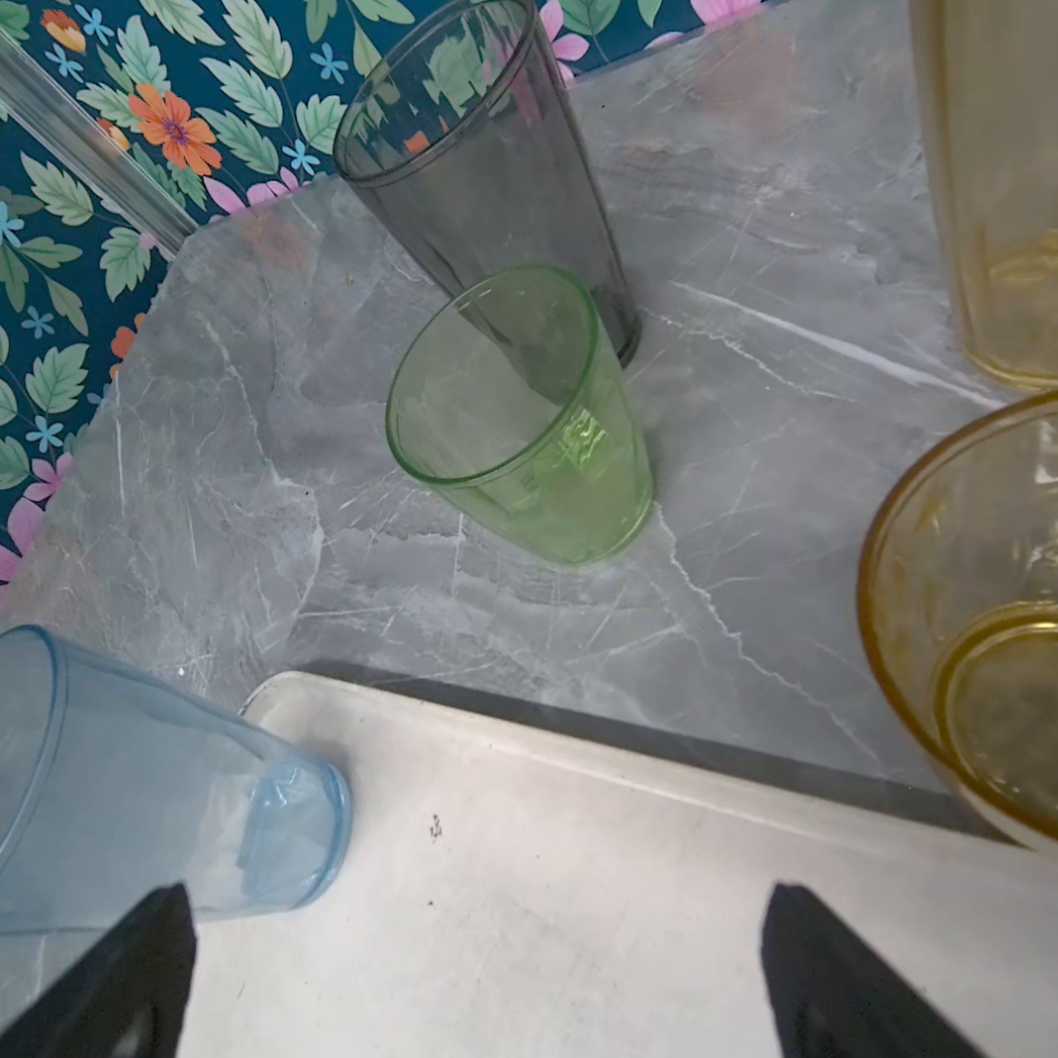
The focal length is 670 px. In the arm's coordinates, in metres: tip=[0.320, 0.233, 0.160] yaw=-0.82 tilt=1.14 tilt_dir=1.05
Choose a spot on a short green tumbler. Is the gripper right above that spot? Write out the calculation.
Short green tumbler: pixel (570, 496)
Spot straight below the gripper: (727, 962)
Gap right in the picture ≈ -0.011 m
Gap up in the picture ≈ 0.128 m
Picture right, in the arm's axes = (cos(yaw), sin(yaw)) = (cos(-0.82), sin(-0.82)) = (0.682, -0.731)
Picture up, in the arm's axes = (-sin(yaw), cos(yaw)) = (0.731, 0.682)
Move = gap right × picture right + gap up × picture up = -0.011 × (0.682, -0.731) + 0.128 × (0.731, 0.682) = (0.086, 0.095) m
Target = tip + move = (0.320, 0.233) + (0.086, 0.095) = (0.406, 0.328) m
Distance to move = √(0.086² + 0.095²) = 0.128 m
Lined up (within 0.02 m)? 0.128 ≥ 0.02, so no
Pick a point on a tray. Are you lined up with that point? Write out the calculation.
Tray: pixel (511, 991)
Spot straight below the gripper: (727, 962)
Gap right in the picture ≈ -0.073 m
Gap up in the picture ≈ -0.006 m
Picture right, in the arm's axes = (cos(yaw), sin(yaw)) = (cos(-0.82), sin(-0.82)) = (0.682, -0.731)
Picture up, in the arm's axes = (-sin(yaw), cos(yaw)) = (0.731, 0.682)
Move = gap right × picture right + gap up × picture up = -0.073 × (0.682, -0.731) + (-0.006) × (0.731, 0.682) = (-0.054, 0.049) m
Target = tip + move = (0.320, 0.233) + (-0.054, 0.049) = (0.266, 0.282) m
Distance to move = √((-0.054)² + 0.049²) = 0.073 m
Lined up (within 0.02 m)? 0.073 ≥ 0.02, so no
